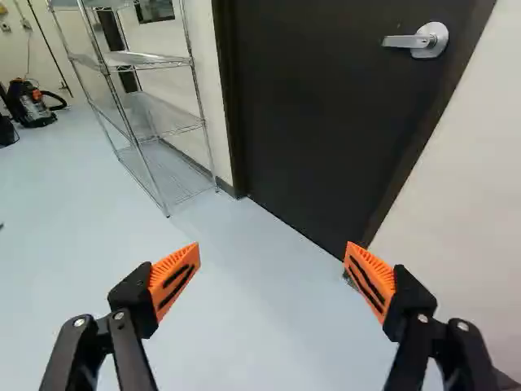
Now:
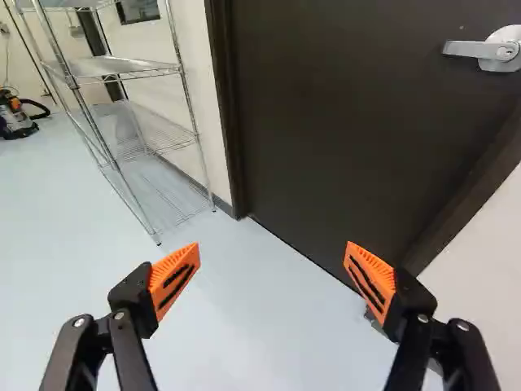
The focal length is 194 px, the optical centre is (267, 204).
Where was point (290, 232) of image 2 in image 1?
[282, 208]
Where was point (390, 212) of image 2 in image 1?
[358, 179]
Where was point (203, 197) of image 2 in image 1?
[207, 179]
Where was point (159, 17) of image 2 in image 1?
[173, 17]
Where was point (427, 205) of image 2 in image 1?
[385, 171]
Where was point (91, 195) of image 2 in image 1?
[108, 177]
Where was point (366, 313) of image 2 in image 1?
[344, 273]
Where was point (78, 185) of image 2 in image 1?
[96, 168]
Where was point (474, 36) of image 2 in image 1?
[405, 31]
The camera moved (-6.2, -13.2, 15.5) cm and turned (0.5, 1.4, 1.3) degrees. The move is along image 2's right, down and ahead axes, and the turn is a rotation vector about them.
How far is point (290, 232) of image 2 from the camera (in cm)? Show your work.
In image 1: (282, 208)
Lens distortion: small
Corrected for the turn = (282, 208) rotated by (-0.5, -1.4, -1.3) degrees = (277, 209)
Parallax in y = 209 - 232 = -23 px
Pixels from centre = 209 - 204 = 5 px
Depth = (focal length * move down - pixels from centre * move ahead) / parallax = (194 * (-13.2) - 5 * 15.5) / (-23) = (-2560.8 - 77.5) / (-23) = -2638.3 / (-23) = 114.7 cm
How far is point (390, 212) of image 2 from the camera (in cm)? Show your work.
In image 1: (358, 179)
Lens distortion: small
Corrected for the turn = (358, 179) rotated by (-0.5, -1.4, -1.3) degrees = (352, 179)
Parallax in x = 352 - 390 = -38 px
Pixels from centre = 352 - 267 = 85 px
Depth = (focal length * move right - pixels from centre * move ahead) / parallax = (194 * (-6.2) - 85 * 15.5) / (-38) = (-1202.8 - 1317.5) / (-38) = -2520.3 / (-38) = 66.3 cm
